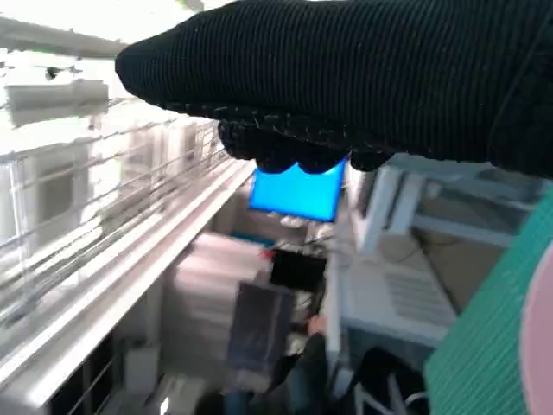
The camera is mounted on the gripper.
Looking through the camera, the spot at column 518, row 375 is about 32.8 centimetres away.
